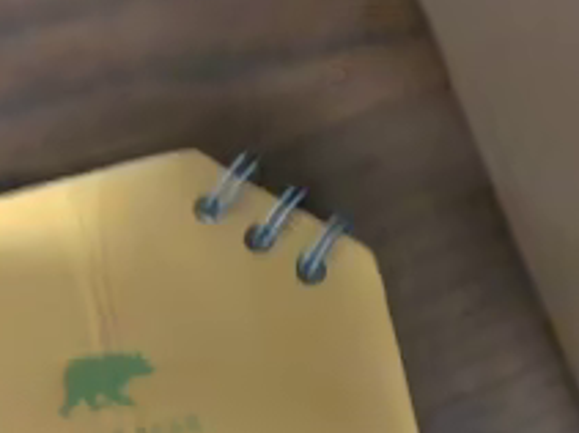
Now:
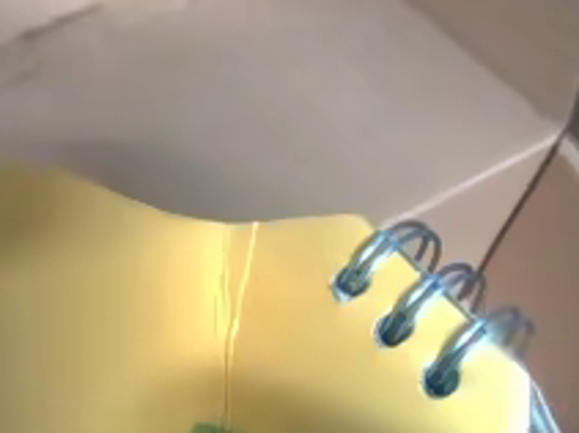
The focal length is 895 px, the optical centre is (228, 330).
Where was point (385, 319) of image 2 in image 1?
moved
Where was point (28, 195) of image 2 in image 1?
moved
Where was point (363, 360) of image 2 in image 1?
moved
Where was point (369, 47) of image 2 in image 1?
out of view
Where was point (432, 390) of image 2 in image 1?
moved
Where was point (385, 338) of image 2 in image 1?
moved
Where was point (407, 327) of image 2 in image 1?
moved
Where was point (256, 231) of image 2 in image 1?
moved
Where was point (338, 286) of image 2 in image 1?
moved
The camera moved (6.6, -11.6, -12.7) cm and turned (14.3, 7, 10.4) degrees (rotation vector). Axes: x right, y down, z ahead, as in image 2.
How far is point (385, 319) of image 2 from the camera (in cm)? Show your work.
In image 1: it moved, so can't triangulate
Depth by eye ≈ 9.0 cm
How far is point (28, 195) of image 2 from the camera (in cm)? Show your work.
In image 1: it moved, so can't triangulate
Depth by eye ≈ 9.1 cm
